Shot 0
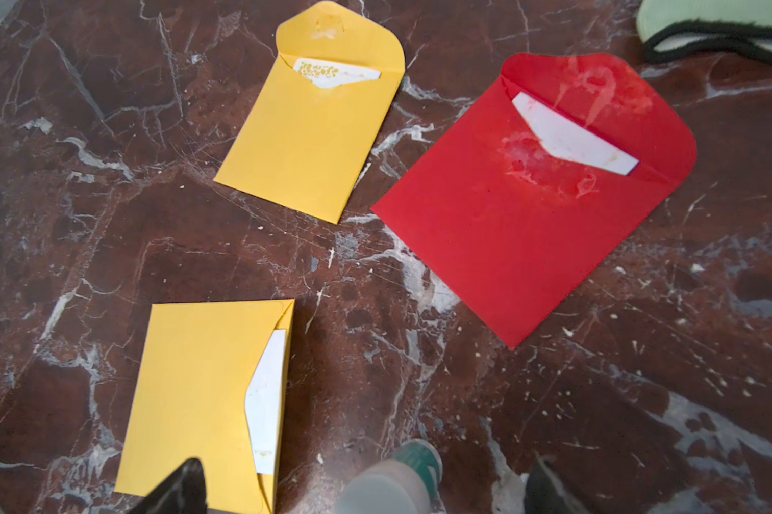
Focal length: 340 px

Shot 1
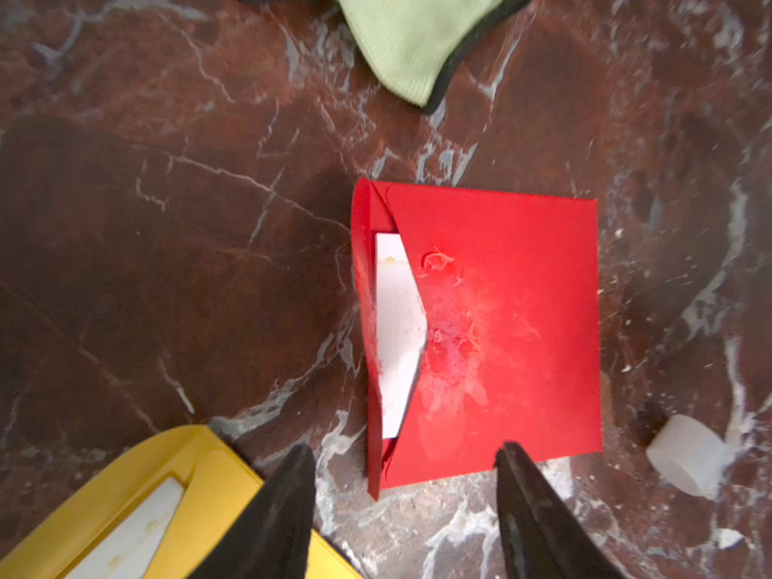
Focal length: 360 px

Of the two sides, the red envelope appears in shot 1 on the right.
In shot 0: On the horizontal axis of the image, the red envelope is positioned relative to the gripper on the right.
